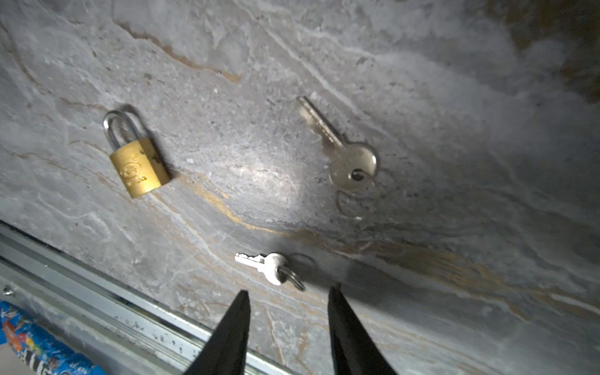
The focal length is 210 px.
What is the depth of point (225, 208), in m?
0.112
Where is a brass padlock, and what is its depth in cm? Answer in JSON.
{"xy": [136, 160], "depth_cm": 10.6}
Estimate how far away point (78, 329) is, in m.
0.190
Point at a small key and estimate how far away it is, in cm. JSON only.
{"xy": [355, 162], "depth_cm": 8.5}
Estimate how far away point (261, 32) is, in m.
0.081
